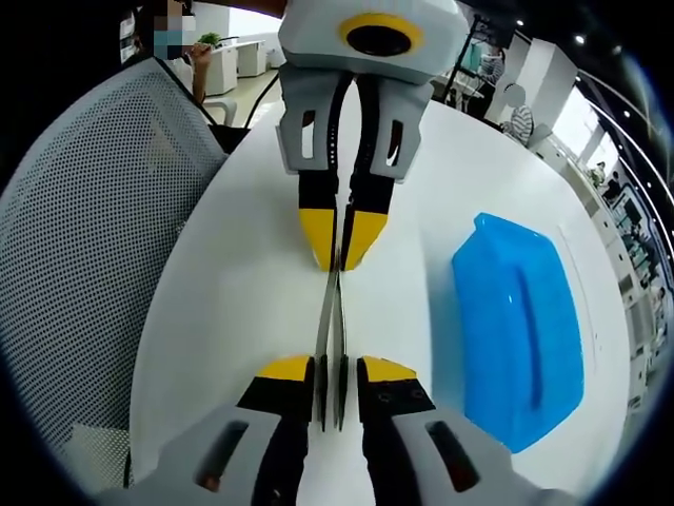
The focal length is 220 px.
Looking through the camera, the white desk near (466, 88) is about 129 centimetres away.
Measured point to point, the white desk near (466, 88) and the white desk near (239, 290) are 224 centimetres apart.
